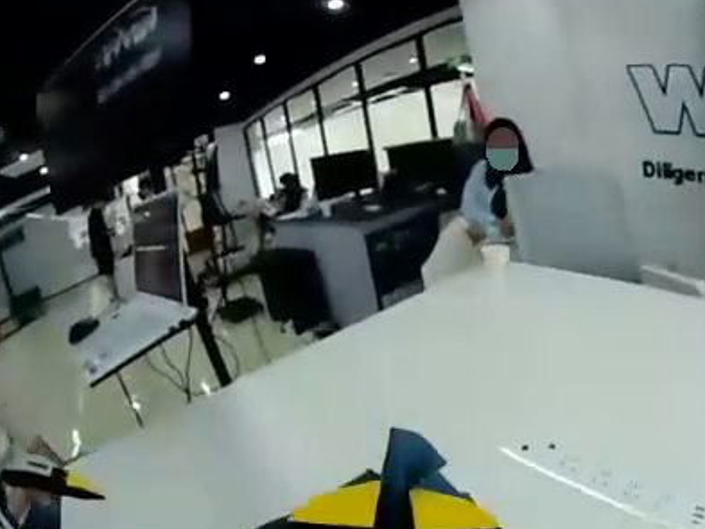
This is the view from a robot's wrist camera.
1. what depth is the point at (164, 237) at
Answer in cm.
72.0 cm
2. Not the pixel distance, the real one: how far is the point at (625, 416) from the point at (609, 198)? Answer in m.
0.935 m
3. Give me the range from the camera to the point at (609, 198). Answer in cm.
103.4 cm
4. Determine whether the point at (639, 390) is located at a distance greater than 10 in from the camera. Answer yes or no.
yes
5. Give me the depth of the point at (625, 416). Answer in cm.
36.3 cm
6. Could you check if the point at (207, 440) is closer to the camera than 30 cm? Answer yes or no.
no
